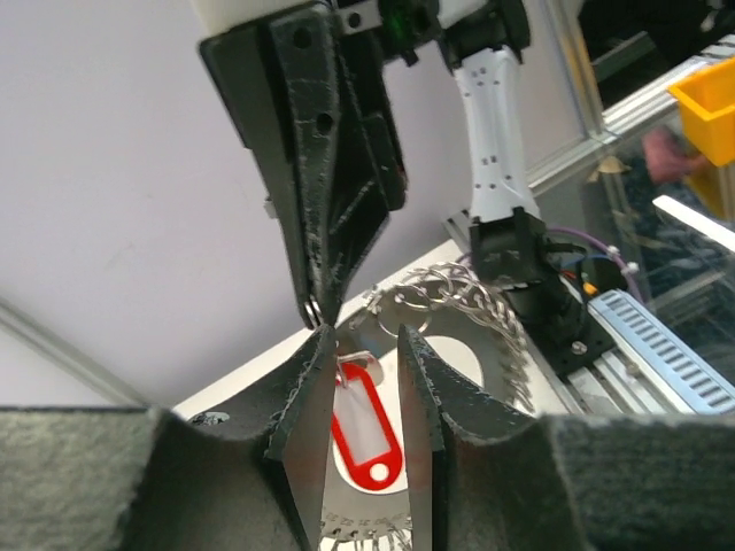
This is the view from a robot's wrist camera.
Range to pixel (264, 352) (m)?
Close to 0.819 metres.
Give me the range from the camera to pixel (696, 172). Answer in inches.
That's 22.8 inches.
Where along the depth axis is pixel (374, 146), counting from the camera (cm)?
About 21.3 centimetres from the camera.
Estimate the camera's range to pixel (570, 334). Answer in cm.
The camera is 49.2 centimetres from pixel (570, 334).
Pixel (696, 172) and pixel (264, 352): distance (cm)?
71.4 centimetres
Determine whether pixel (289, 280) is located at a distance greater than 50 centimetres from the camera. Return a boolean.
True
